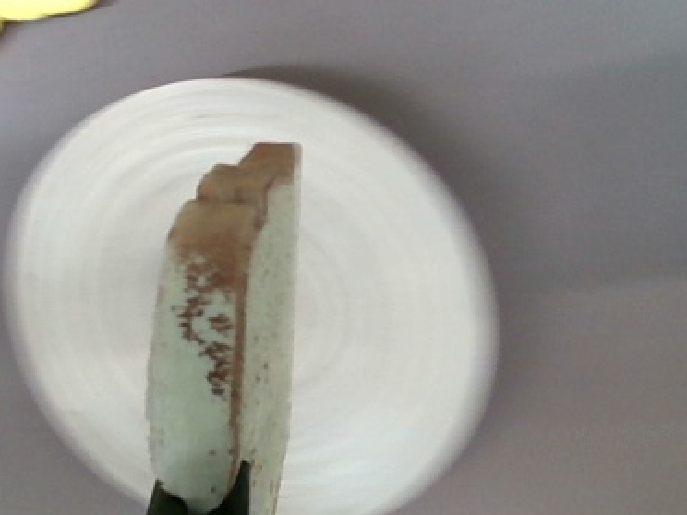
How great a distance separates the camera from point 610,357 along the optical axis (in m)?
0.446

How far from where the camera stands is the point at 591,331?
443 mm

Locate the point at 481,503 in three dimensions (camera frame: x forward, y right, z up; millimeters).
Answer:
(497, 90, -164)

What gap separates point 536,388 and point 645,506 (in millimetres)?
102

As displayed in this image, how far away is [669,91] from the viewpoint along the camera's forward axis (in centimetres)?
39.2

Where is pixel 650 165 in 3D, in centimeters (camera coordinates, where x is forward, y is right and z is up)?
(40.6, 16.4, 5.0)

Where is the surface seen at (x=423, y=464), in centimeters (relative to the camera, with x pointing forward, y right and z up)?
(45.4, 4.8, -12.8)

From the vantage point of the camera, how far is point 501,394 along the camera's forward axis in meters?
0.469

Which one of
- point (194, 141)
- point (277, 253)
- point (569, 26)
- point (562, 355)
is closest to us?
point (277, 253)

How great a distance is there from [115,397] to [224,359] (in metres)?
0.372

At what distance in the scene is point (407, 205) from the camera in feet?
1.332

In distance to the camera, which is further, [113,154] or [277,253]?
[113,154]

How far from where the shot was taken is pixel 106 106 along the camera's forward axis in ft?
1.459

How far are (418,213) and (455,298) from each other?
0.178 ft

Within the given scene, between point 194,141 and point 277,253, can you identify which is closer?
point 277,253

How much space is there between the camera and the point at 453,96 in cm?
41.1

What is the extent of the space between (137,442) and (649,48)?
0.392 m

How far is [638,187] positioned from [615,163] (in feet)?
0.059

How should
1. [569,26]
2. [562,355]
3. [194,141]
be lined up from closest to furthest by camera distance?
[569,26] < [194,141] < [562,355]

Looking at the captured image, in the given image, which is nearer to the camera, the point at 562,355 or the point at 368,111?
the point at 368,111

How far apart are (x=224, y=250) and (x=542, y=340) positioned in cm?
34.6

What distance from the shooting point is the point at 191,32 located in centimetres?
42.1

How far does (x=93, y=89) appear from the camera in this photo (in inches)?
17.42
